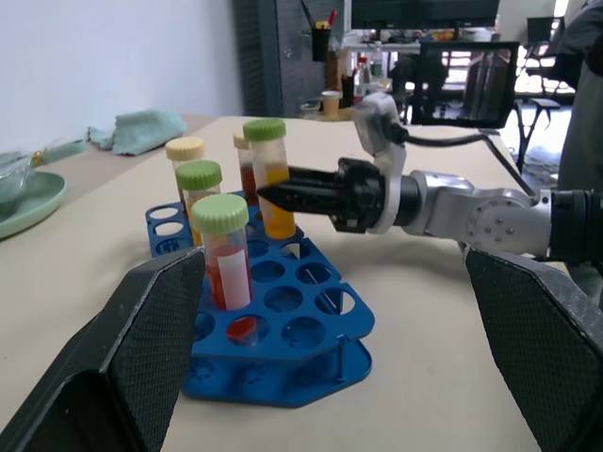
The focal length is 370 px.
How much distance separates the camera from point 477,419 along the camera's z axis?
22.3 cm

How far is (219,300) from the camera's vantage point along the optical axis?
0.833 feet

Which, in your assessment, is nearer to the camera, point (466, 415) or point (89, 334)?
point (89, 334)

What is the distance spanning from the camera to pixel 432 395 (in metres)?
0.24

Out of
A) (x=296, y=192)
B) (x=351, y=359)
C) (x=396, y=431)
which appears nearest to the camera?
(x=396, y=431)

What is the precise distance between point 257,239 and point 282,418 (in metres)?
0.15

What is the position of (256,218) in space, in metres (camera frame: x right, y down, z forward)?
(-0.043, -0.012, 0.366)

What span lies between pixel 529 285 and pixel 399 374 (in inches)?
7.90

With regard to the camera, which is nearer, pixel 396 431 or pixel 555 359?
pixel 555 359

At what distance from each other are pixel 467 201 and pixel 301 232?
0.486 feet

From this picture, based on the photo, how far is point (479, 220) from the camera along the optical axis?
0.32m

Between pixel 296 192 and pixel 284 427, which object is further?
pixel 296 192

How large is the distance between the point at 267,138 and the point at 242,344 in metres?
0.17

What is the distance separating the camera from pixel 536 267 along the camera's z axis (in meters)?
0.08

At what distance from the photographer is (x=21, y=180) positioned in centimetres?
46.1

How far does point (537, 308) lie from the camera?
0.07 m

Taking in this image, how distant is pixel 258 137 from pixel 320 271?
122 mm

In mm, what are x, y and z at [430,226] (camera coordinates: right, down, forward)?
(119, -4, 341)

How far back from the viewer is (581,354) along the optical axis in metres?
0.06

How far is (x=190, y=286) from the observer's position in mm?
89

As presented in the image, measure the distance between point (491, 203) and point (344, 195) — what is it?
12.5 centimetres

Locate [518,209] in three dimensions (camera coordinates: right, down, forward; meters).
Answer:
(0.181, -0.018, 0.305)

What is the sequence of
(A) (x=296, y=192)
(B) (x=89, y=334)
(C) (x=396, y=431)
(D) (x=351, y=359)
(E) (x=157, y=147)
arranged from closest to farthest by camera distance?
1. (B) (x=89, y=334)
2. (C) (x=396, y=431)
3. (D) (x=351, y=359)
4. (A) (x=296, y=192)
5. (E) (x=157, y=147)
